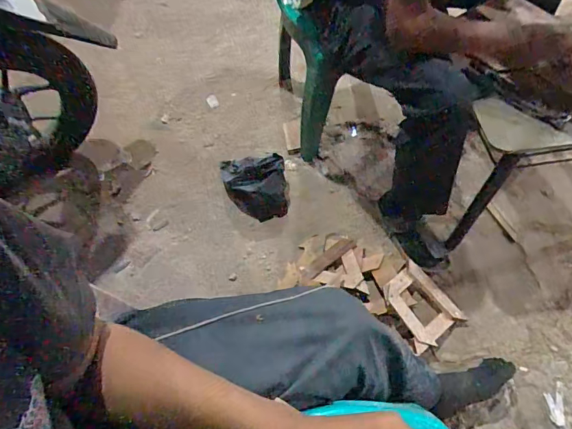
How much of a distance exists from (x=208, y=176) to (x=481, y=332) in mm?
853

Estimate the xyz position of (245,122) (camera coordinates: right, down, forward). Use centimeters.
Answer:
(-14.0, -31.6, 142.3)

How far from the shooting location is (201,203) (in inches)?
47.90

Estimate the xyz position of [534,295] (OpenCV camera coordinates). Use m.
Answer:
(0.626, 0.205, 1.047)

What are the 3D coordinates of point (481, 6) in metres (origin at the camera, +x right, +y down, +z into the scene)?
(0.421, -0.449, 0.896)

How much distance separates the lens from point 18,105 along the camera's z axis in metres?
1.049

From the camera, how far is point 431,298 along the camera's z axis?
102.9 cm

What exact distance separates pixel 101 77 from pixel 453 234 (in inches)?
49.20

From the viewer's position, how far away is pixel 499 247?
111.0 cm

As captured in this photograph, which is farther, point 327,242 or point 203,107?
point 203,107

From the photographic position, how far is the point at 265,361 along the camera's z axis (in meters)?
0.488

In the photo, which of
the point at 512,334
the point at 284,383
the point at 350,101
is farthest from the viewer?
the point at 350,101

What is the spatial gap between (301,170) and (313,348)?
0.844 m

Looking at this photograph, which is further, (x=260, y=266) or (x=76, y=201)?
(x=76, y=201)

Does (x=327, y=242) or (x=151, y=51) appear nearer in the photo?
(x=327, y=242)

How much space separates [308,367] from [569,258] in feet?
3.060

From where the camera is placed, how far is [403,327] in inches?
38.07

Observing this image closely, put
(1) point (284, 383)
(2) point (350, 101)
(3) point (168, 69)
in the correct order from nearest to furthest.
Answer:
1. (1) point (284, 383)
2. (2) point (350, 101)
3. (3) point (168, 69)

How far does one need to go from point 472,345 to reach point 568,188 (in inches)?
21.68

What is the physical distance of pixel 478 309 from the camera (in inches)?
40.66

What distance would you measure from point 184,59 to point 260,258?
2.825 feet

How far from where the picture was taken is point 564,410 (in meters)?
0.918

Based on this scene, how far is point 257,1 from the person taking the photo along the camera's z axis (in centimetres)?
159.3
